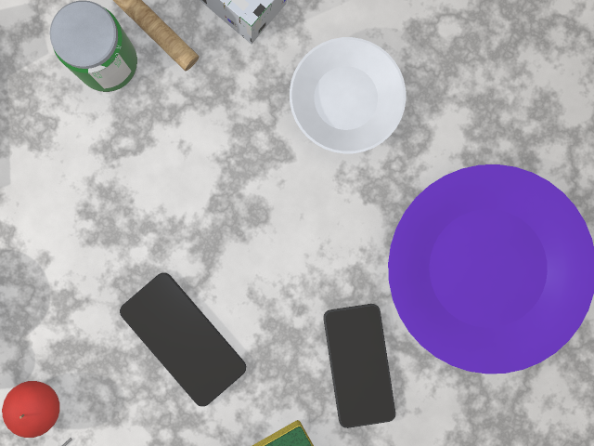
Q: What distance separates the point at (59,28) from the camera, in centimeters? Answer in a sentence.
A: I'd say 76.4 cm.
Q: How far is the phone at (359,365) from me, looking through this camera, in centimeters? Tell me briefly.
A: 90.1 cm.
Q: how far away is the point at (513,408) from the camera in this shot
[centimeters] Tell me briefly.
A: 92.0 cm or so.
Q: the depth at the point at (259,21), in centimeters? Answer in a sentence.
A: It's 84.9 cm away.
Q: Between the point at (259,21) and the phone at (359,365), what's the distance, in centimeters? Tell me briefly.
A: Approximately 42.3 cm.
